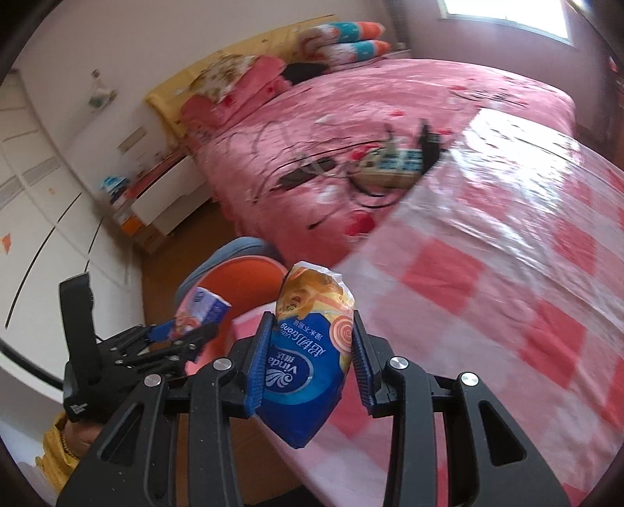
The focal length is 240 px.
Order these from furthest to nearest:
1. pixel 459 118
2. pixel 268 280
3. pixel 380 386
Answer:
pixel 459 118
pixel 268 280
pixel 380 386

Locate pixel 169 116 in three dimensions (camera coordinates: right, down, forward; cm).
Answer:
(-104.3, -102.4, 126.8)

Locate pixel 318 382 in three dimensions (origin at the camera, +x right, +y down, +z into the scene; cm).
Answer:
(0.2, 4.9, 8.6)

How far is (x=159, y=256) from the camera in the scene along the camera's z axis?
4.909 feet

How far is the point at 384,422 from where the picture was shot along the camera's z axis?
12.1 centimetres

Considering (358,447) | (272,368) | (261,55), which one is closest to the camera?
(272,368)

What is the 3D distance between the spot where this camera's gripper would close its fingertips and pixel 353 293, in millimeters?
66

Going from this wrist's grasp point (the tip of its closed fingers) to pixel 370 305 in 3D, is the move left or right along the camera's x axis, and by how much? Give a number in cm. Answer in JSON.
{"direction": "right", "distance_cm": 4.1}

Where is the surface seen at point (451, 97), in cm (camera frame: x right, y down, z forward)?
(45.9, -53.9, 57.3)

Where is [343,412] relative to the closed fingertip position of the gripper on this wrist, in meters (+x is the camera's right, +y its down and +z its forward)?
(0.018, 0.064, 0.004)

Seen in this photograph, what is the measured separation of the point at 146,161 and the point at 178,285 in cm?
107.4

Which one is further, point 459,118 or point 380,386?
point 459,118

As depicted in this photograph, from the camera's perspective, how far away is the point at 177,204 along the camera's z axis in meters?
1.440

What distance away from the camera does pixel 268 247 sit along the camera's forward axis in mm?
481

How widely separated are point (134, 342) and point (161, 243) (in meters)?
1.709

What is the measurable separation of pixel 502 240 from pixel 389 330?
131 millimetres

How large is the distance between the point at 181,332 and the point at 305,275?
0.592 ft

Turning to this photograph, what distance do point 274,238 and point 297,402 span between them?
0.423 m

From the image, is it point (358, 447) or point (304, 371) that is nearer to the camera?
point (304, 371)

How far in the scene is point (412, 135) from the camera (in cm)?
49.7

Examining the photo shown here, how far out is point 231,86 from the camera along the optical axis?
3.493 ft

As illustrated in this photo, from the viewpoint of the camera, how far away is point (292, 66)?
1.354 m

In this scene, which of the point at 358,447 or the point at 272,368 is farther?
the point at 358,447

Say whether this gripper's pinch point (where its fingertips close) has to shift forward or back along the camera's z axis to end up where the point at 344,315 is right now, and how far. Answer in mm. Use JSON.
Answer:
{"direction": "back", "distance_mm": 26}

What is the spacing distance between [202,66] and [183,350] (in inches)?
79.15

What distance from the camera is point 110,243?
1247 millimetres

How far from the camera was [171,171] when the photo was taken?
120.7cm
